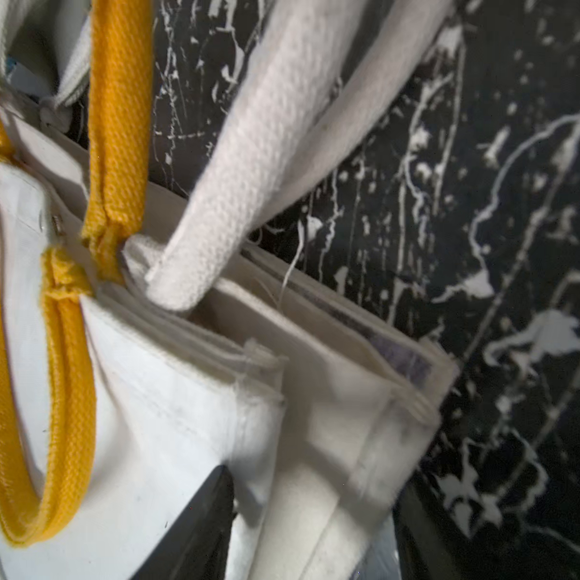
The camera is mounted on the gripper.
With respect to the gripper tips, the lateral displacement of the bag at x=188, y=399 is 1.4 in left.
The scene depth at the bag at x=188, y=399 is 3.4 in.
The gripper's vertical error to the bag at x=188, y=399, expressed in its own frame, is 1.0 in up.
